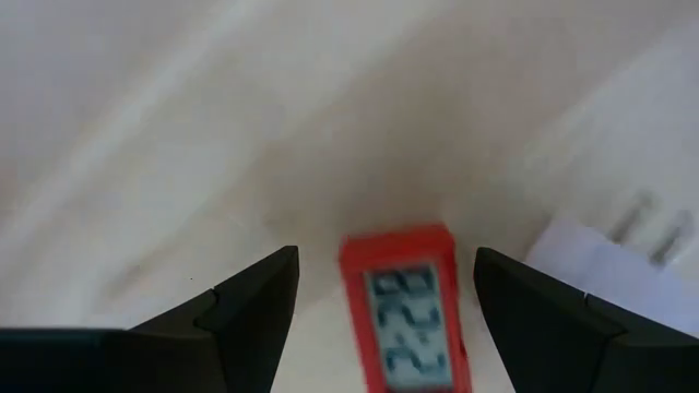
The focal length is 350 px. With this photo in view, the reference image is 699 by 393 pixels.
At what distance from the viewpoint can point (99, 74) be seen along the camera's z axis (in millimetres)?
113

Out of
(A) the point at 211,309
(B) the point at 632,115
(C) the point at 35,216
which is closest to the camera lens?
(A) the point at 211,309

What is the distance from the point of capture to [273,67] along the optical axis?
0.359 feet

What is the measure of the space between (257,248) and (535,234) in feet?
0.308

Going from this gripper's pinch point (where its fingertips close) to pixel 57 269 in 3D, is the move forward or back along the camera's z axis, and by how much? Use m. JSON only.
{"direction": "forward", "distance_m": 0.020}

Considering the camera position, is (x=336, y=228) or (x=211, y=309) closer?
(x=211, y=309)

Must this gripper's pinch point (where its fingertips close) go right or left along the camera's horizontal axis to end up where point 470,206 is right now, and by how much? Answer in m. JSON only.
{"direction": "right", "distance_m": 0.028}

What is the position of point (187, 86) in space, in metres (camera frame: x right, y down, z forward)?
(-0.053, -0.036, 0.113)

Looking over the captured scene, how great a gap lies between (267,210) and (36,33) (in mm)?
92

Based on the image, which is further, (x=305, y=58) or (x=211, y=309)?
(x=305, y=58)

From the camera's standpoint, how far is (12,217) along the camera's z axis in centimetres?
12.7

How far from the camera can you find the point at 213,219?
122 millimetres

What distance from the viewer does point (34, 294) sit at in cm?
13.3

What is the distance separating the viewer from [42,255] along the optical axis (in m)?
0.129

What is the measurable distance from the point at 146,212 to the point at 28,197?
0.143ft

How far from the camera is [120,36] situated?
0.110 meters

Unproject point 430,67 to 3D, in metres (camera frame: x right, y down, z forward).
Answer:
(0.024, -0.040, 0.106)

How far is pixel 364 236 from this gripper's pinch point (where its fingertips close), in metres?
0.014

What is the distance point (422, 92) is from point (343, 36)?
29mm

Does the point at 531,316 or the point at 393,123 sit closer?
the point at 531,316

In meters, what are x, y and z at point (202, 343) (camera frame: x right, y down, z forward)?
(-0.023, 0.022, 0.054)

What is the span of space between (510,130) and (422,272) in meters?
0.051

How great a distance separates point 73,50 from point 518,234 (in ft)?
0.511

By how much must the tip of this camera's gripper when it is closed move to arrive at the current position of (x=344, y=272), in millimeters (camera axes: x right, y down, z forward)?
(-13, 3, 0)

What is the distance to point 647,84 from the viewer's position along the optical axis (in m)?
0.103

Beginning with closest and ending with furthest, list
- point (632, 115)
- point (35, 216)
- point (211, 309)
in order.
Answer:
1. point (211, 309)
2. point (632, 115)
3. point (35, 216)

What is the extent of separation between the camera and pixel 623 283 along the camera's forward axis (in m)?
0.117
